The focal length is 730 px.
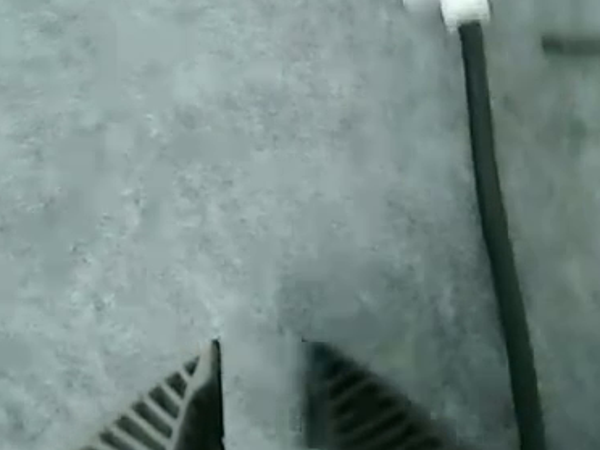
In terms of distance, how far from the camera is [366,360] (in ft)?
0.49

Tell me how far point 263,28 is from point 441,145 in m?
0.04

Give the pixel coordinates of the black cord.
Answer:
(504, 271)

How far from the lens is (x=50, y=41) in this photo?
0.15 m

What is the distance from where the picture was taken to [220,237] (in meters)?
0.15

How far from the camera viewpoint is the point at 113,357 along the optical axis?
0.15 metres

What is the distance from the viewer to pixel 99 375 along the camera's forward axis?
0.15 metres

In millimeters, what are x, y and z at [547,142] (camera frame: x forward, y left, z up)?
(151, -51, 17)

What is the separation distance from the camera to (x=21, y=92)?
0.494 ft

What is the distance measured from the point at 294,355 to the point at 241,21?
6.9 cm

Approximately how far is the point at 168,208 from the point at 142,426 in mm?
58

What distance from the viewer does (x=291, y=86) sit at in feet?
0.49

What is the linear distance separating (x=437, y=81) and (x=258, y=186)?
4.3 cm

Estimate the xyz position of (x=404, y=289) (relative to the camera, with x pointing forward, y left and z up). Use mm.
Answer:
(149, -21, -13)

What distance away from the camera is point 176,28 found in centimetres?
15.1
